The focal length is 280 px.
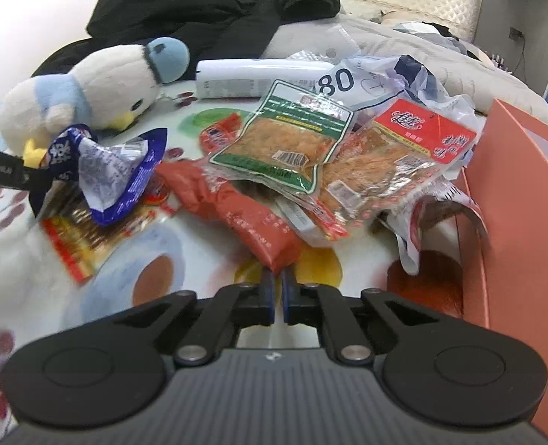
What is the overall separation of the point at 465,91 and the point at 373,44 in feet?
0.706

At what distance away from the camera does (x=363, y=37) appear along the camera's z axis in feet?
1.480

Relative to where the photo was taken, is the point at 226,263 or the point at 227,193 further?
the point at 226,263

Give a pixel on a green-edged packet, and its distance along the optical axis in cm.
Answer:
(282, 142), 25.3 cm

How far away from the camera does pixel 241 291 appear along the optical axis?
96 millimetres

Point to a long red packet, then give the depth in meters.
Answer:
[240, 214], 0.153 meters

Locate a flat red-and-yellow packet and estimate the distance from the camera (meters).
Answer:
(82, 236), 0.196 meters

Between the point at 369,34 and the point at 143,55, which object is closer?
the point at 143,55

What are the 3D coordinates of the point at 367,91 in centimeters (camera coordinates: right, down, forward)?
(11.2, -15.5, 29.3)

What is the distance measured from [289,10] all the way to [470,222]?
525mm

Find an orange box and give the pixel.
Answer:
(526, 199)

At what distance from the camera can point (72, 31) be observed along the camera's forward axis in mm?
932

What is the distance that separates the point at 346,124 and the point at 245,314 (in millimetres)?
238

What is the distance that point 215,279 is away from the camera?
0.184m

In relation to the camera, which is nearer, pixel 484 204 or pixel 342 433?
pixel 342 433

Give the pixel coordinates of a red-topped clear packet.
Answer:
[402,150]

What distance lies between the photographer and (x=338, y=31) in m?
0.388

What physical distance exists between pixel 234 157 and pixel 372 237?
138mm

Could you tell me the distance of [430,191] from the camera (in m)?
0.167

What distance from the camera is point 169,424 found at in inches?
1.43

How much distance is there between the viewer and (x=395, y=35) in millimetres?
540

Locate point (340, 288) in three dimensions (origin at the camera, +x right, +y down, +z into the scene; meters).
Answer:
(0.045, 0.046, 0.185)
